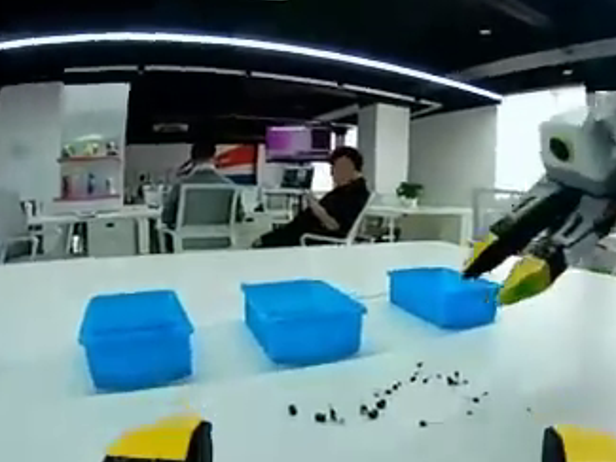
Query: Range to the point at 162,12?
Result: Around 293.2 centimeters
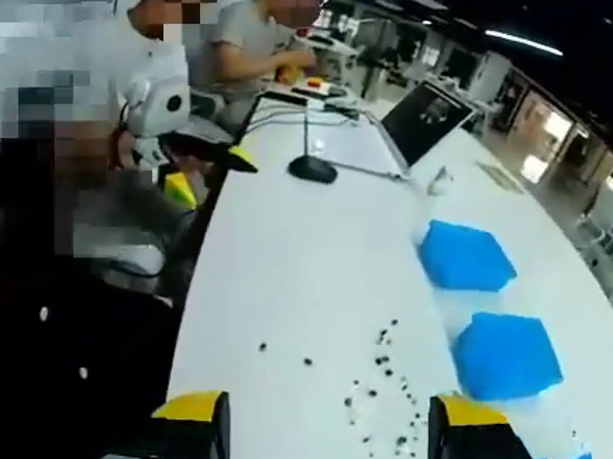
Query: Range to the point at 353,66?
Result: Around 452.8 centimeters
